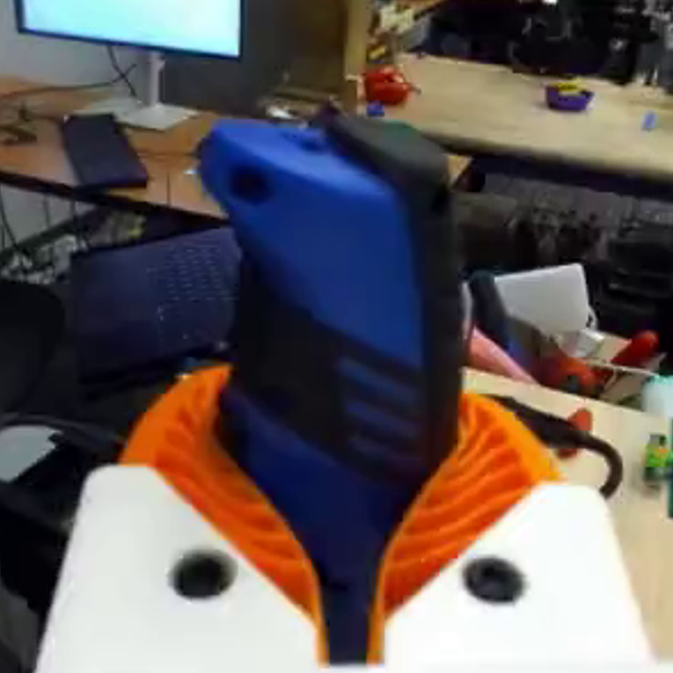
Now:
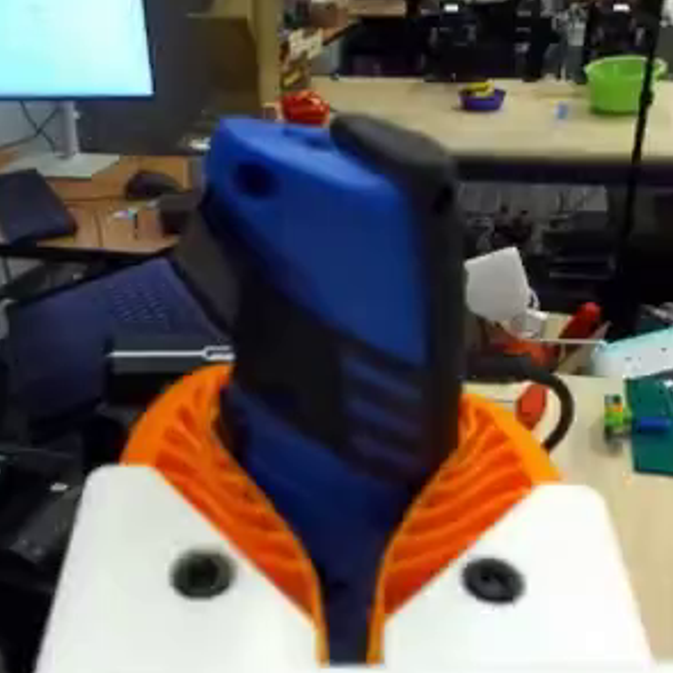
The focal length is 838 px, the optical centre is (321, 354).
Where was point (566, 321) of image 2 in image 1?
[621, 345]
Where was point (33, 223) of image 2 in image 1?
[105, 169]
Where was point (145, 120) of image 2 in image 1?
[229, 77]
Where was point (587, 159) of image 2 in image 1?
[665, 176]
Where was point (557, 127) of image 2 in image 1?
[640, 137]
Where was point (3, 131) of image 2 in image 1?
[88, 71]
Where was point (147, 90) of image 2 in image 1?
[233, 49]
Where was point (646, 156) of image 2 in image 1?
out of view
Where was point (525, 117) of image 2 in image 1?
[608, 123]
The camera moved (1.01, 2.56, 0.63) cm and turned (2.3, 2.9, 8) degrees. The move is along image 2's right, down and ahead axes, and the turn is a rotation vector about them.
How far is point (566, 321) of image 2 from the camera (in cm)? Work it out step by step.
Same point in image 1: (621, 345)
Lens distortion: small
Corrected for the turn = (621, 345) rotated by (-2.3, -2.9, -8) degrees = (572, 340)
Parallax in y = 340 - 321 = 19 px
Pixels from centre = 340 - 354 = -14 px
Depth = (focal length · move down - pixels from centre · move ahead) / parallax = (838 · 2.56 - (-14) · 0.63) / 19 = (2145.28 - (-8.82)) / 19 = 2154.1 / 19 = 113.4 cm
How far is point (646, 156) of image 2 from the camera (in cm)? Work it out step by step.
Same point in image 1: out of view, so can't triangulate
Estimated depth ≈ 196.7 cm
